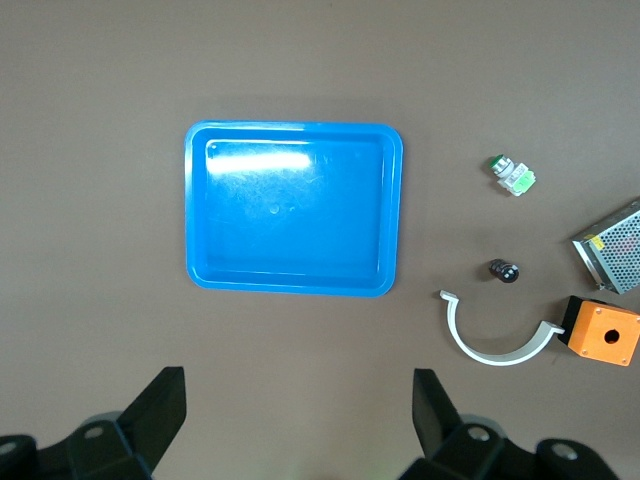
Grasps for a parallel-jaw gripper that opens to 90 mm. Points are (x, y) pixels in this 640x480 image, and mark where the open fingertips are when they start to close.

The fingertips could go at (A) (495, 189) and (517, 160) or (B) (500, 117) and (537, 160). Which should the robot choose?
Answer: A

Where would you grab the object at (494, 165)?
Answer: [[492, 189], [521, 159]]

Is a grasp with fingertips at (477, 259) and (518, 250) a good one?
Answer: No

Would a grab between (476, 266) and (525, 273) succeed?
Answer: Yes

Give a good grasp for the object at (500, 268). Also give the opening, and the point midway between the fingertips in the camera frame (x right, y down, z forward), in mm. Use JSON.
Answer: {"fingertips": [[492, 282], [509, 256]], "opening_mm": 48, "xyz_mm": [277, 39, 600]}

